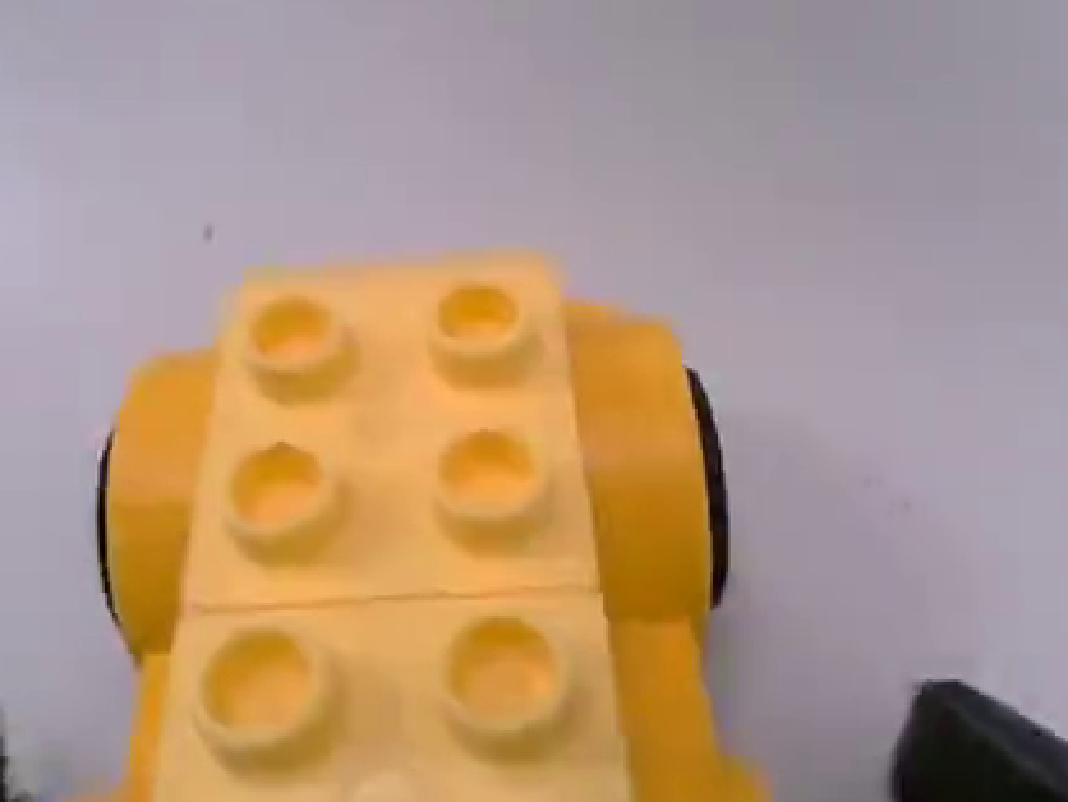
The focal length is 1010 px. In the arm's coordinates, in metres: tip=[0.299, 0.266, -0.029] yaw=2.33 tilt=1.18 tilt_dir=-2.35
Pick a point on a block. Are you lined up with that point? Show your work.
Block: pixel (392, 795)
Where the gripper would land if lowered straight down: (457, 746)
Gap right in the image ≈ -0.002 m
Gap up in the image ≈ -0.014 m
Image right, in the arm's axes = (cos(yaw), sin(yaw)) = (cos(2.33), sin(2.33)) = (-0.688, 0.725)
Image up, in the arm's axes = (-sin(yaw), cos(yaw)) = (-0.725, -0.688)
Move = gap right · image right + gap up · image up = -0.002 · (-0.688, 0.725) + (-0.014) · (-0.725, -0.688) = (0.012, 0.008) m
New position = tip + move = (0.299, 0.266) + (0.012, 0.008) = (0.311, 0.274) m
Length of the move = √(0.012² + 0.008²) = 0.014 m
Lined up (within 0.02 m)? 0.014 < 0.02, so yes
